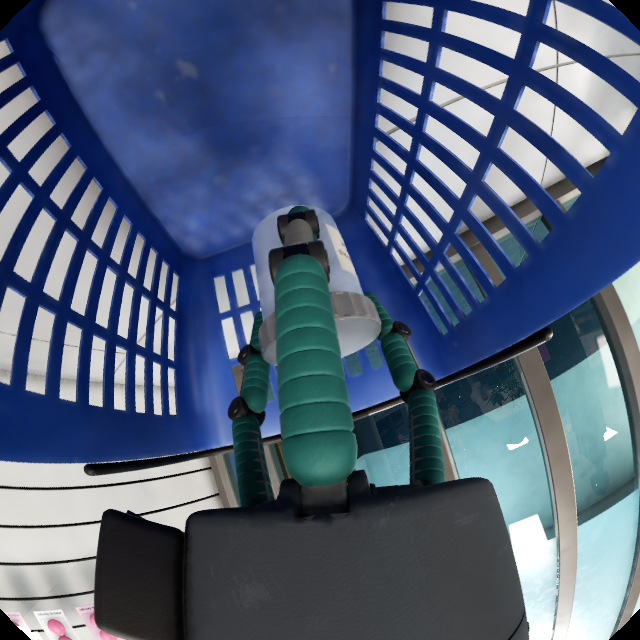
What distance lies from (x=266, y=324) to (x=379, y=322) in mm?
64

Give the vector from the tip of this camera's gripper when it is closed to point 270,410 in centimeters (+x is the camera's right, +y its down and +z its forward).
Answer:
(-4.7, 11.4, 8.0)

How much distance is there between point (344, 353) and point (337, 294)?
0.062 m

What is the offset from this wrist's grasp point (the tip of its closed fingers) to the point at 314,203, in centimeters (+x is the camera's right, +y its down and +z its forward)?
(-0.2, -11.6, 10.7)

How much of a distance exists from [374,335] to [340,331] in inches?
1.26

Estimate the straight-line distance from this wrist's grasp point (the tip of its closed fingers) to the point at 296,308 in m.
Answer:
0.114

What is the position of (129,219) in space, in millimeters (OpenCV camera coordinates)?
(-168, -89, 174)

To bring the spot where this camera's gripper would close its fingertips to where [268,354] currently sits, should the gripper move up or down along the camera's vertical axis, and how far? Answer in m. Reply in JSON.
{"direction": "down", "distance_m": 0.040}

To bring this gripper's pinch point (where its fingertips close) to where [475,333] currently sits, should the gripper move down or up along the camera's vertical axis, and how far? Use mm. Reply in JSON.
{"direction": "down", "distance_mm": 30}

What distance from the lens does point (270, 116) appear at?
0.554ft

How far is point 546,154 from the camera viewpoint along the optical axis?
0.209 ft

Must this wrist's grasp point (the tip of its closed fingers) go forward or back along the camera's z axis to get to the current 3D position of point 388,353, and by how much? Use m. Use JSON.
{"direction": "back", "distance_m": 0.023}

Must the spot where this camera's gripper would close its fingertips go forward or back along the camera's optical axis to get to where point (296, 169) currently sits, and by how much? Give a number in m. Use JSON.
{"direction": "forward", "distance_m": 0.056}

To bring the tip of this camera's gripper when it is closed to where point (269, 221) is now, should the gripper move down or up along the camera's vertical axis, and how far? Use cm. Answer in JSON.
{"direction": "up", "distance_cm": 4.7}

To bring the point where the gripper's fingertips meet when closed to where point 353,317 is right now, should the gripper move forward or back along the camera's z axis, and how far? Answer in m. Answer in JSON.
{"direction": "back", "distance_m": 0.045}

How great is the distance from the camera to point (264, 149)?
7.81 inches

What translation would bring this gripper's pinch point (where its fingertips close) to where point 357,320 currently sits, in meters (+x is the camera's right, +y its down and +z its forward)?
(0.024, 0.020, -0.041)

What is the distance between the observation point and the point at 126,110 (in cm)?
11.1

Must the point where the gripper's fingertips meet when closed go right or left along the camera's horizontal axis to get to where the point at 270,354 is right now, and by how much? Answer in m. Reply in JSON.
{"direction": "left", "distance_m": 0.024}

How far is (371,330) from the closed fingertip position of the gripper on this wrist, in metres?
0.049
